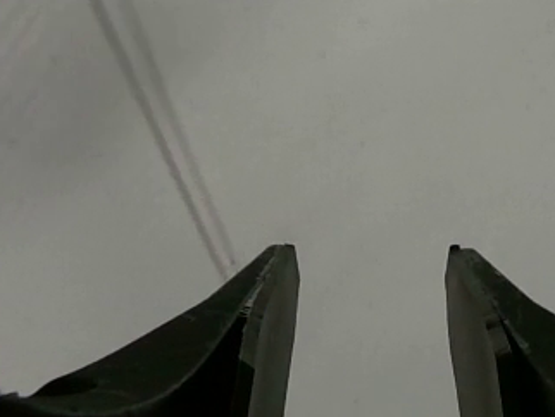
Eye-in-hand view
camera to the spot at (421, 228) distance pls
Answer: 0.276 metres
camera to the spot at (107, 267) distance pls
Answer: 0.244 metres
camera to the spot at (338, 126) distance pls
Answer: 0.236 metres
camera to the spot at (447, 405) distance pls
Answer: 0.358 metres
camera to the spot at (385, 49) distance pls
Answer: 0.223 metres
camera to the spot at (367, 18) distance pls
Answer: 0.214 metres
